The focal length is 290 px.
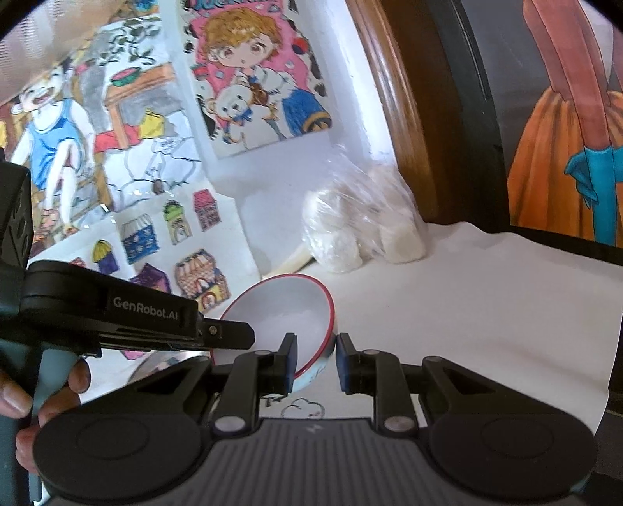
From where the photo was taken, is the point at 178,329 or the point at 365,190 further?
the point at 365,190

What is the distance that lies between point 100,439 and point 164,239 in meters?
0.408

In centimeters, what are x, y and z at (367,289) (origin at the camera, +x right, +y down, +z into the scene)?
(7.7, 2.8, 41.6)

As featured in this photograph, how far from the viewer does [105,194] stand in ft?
1.069

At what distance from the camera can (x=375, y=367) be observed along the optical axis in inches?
3.74

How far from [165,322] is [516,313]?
1.103 feet

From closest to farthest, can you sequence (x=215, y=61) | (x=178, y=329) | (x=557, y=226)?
(x=178, y=329) → (x=215, y=61) → (x=557, y=226)

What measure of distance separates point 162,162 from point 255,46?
0.902ft

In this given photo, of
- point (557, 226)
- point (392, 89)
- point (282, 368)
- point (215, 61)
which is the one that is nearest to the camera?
point (282, 368)

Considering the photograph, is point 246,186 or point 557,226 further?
point 557,226

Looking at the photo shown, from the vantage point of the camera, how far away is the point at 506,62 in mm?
404

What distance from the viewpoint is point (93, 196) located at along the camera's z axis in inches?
12.37

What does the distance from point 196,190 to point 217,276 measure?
5.68 inches

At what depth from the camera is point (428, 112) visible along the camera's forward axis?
1.619ft

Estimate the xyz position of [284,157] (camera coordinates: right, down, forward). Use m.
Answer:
(-0.055, -0.201, 0.487)

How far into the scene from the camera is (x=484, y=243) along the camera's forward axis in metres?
0.421

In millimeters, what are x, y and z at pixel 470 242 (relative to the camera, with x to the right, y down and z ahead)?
(265, -48, 440)

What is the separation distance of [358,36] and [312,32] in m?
0.097

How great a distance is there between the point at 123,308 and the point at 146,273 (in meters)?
0.346

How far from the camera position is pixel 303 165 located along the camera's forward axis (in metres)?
0.514

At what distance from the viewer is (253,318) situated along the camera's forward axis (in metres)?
0.192

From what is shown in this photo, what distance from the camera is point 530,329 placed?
0.795 ft
